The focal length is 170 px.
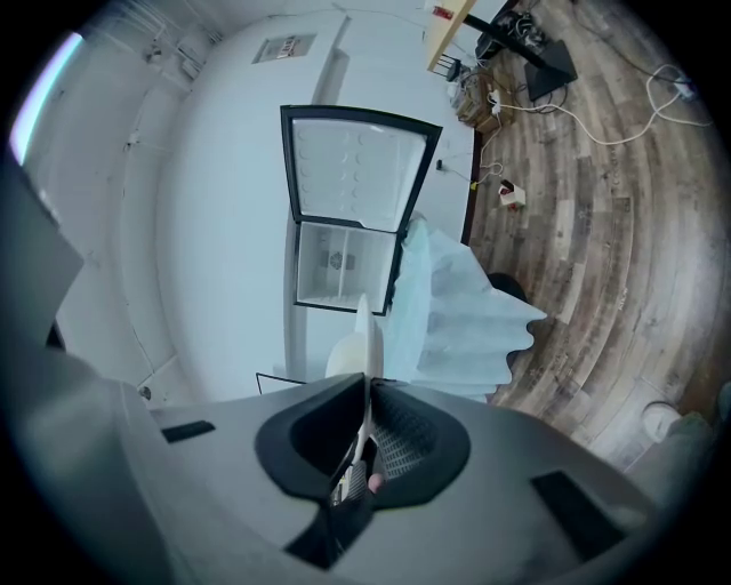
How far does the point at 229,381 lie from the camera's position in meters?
1.496

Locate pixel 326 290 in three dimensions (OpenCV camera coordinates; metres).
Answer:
(-0.229, -0.001, 0.957)

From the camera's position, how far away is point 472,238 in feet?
4.221

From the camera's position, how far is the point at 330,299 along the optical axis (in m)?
0.855

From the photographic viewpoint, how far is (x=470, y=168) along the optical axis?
1150mm

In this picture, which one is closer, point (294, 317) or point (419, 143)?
point (419, 143)

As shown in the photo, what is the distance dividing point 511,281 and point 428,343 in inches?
32.92

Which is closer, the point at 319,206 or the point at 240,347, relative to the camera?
the point at 319,206

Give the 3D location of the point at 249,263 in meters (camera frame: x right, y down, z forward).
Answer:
(-0.906, -0.214, 1.177)

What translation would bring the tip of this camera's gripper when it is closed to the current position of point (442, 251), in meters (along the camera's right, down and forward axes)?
(0.227, -0.166, 0.362)

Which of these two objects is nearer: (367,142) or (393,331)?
(367,142)

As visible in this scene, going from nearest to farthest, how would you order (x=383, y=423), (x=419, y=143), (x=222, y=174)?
(x=383, y=423) → (x=419, y=143) → (x=222, y=174)

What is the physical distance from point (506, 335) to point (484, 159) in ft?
4.918

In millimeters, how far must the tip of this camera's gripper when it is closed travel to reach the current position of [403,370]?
508

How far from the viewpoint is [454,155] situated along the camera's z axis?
111.7cm

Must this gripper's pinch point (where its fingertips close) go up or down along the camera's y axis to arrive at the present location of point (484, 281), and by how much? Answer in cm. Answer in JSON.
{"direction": "up", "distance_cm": 8.3}

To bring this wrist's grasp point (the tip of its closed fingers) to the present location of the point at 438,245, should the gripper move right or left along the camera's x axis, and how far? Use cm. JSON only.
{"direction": "right", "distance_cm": 22.0}

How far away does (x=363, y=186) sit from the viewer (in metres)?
0.520

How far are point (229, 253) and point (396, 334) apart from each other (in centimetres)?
139.1

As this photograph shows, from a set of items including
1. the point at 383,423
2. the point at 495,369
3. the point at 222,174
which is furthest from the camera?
the point at 222,174

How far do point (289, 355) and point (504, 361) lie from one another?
1.633 meters

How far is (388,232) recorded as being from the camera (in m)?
0.696

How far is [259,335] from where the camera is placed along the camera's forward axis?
134.9 cm

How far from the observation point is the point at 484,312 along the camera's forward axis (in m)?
0.457

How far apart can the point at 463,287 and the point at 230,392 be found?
2.501m

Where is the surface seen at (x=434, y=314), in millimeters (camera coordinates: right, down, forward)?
(182, 64, 441)

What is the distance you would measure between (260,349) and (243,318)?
324 mm
